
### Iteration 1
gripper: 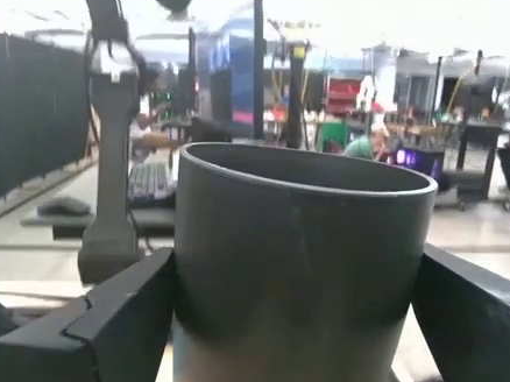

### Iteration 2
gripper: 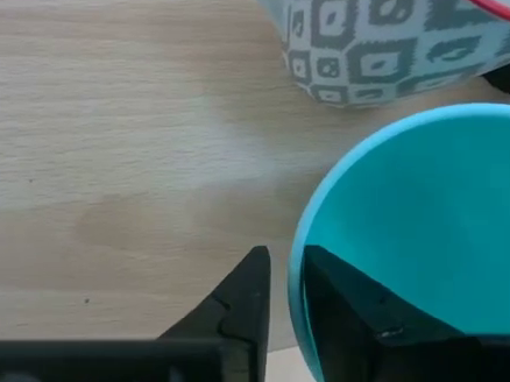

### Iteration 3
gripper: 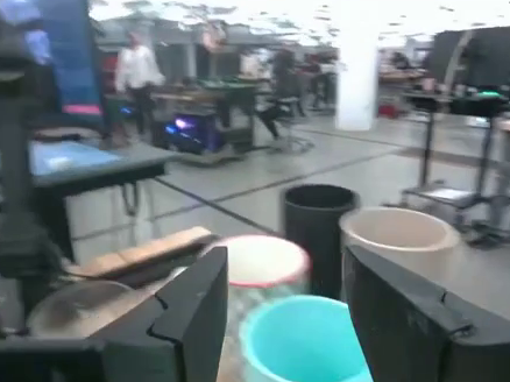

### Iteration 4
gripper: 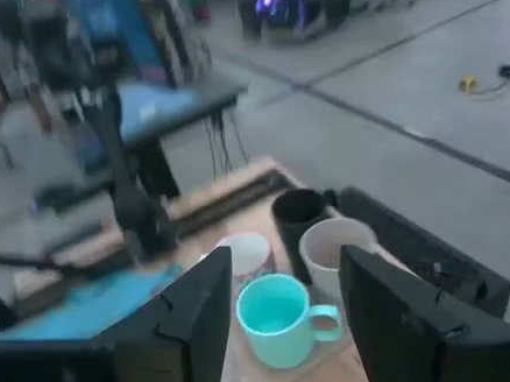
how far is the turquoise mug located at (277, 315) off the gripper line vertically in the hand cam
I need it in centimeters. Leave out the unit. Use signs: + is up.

-25.0

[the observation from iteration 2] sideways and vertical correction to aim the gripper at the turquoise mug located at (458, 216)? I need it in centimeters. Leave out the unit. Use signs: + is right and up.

(+6.0, +0.4)

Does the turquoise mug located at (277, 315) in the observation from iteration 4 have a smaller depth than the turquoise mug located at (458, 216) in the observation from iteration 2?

no

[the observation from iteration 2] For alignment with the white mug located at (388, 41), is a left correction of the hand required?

no

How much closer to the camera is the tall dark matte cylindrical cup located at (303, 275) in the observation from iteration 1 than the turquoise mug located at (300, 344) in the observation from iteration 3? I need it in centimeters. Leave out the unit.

18.9

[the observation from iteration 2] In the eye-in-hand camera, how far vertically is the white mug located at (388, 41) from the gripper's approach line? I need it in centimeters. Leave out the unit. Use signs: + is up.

+5.9

